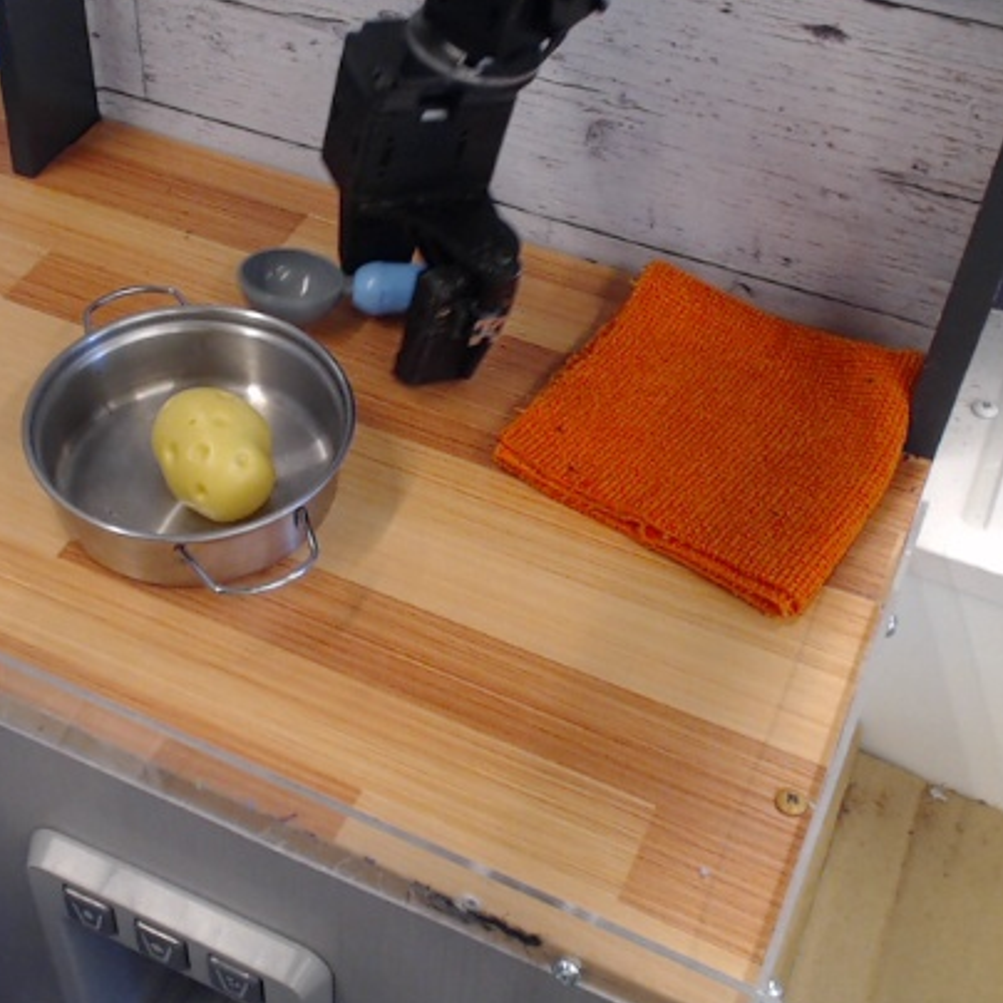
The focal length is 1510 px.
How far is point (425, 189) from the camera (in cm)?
45.2
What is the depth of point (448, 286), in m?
0.450
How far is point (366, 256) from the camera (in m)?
0.525
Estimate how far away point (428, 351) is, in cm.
47.0
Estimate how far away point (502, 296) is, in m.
0.461
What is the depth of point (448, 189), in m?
0.456
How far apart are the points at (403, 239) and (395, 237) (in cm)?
0.4
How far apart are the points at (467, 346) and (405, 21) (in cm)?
10.6
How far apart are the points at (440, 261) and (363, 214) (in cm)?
5.3
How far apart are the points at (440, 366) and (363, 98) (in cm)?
9.9
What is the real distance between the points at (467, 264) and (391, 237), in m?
0.075
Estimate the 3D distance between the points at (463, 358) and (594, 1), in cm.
12.0
